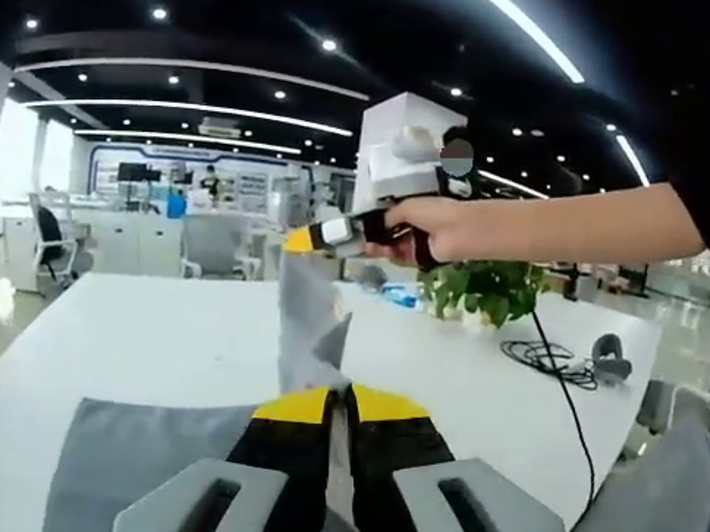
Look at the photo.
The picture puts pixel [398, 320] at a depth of 964 mm.
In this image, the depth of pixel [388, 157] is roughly 298 mm.
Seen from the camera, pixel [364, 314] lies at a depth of 979 mm.
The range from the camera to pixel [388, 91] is 3834 mm.
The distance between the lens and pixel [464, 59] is 2760 mm.
